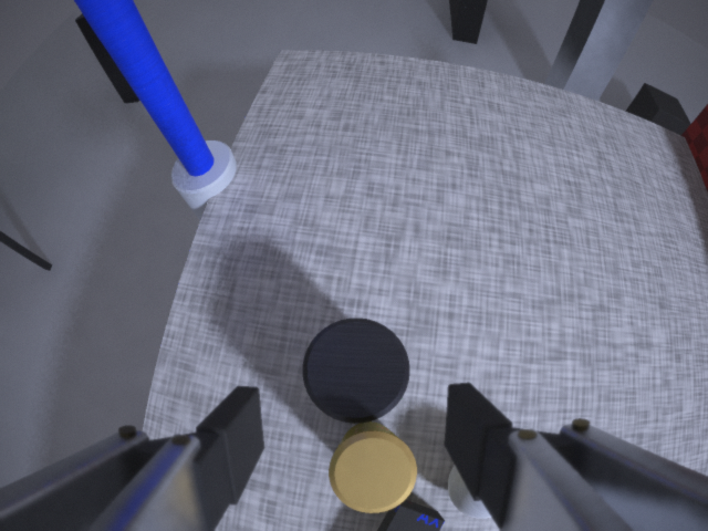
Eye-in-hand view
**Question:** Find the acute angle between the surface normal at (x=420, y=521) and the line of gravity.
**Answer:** 0 deg

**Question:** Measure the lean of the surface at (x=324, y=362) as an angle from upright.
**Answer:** 90 deg

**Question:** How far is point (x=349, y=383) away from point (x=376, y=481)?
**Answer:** 0.069 meters

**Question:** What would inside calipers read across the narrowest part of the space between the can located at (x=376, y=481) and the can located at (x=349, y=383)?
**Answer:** 0.004 meters

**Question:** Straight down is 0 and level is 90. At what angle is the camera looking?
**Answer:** 23 deg

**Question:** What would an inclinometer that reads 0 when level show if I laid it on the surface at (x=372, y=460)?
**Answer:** 0 deg

